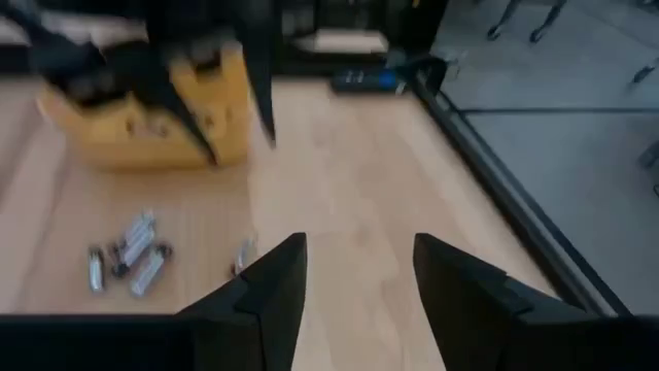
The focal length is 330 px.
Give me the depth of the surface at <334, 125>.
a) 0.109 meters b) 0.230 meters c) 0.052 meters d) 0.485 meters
d
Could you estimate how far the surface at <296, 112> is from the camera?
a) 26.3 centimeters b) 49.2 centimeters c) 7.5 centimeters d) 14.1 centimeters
b
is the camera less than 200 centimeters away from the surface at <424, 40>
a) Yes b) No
b
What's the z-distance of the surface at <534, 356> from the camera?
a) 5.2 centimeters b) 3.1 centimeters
a
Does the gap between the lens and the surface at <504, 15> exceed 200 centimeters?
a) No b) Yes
b
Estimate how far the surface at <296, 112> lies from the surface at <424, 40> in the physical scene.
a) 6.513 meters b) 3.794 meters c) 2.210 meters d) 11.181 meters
c
